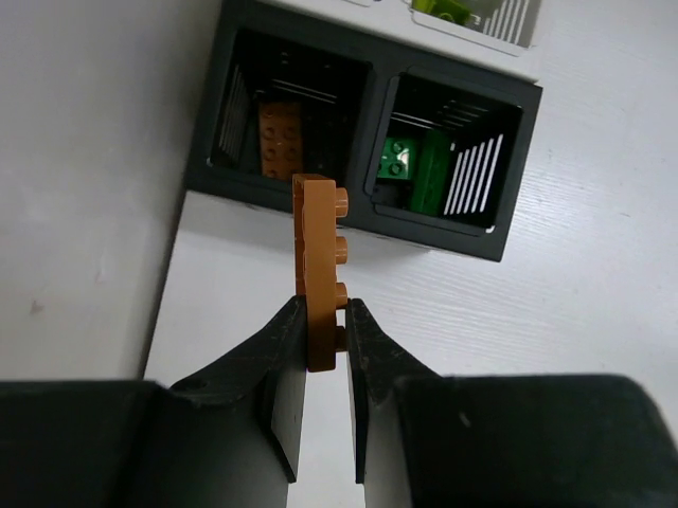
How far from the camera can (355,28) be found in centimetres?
23.0

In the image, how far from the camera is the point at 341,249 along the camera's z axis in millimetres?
132

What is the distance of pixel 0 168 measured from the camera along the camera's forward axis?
14.6 centimetres

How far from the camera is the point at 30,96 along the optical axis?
0.152 m

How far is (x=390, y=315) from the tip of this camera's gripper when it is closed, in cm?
23.6

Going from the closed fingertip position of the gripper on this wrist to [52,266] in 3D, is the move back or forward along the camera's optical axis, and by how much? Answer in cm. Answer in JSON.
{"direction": "forward", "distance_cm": 4.4}

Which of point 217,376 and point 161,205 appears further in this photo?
point 161,205

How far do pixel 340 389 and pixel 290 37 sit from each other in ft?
0.938

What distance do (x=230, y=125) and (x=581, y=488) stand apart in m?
0.268

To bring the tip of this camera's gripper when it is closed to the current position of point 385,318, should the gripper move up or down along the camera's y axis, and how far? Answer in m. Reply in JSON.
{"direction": "down", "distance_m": 0.037}

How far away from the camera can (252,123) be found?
323 millimetres

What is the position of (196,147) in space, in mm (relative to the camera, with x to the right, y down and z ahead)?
(-78, -60, 222)

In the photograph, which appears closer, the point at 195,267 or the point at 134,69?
the point at 134,69

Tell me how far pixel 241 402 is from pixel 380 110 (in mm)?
208

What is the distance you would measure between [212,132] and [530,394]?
0.730 feet

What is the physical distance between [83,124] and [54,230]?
5.1 centimetres

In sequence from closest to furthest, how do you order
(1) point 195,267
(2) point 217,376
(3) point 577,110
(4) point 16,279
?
(2) point 217,376 < (4) point 16,279 < (1) point 195,267 < (3) point 577,110

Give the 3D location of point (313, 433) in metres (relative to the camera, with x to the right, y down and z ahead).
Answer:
(-0.027, 0.159, 0.378)

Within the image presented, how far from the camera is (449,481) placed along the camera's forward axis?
29mm

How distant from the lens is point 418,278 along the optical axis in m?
0.378

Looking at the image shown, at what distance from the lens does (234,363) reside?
8.6cm

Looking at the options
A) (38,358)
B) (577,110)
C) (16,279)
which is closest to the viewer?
(16,279)

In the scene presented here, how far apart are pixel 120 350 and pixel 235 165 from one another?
16.4cm

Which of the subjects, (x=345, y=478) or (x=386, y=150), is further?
(x=345, y=478)

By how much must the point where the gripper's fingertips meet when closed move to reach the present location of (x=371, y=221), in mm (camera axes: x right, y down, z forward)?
(23, -38, 88)

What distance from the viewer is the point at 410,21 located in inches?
9.06

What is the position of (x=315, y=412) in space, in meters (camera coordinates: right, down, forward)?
(-0.025, 0.139, 0.377)
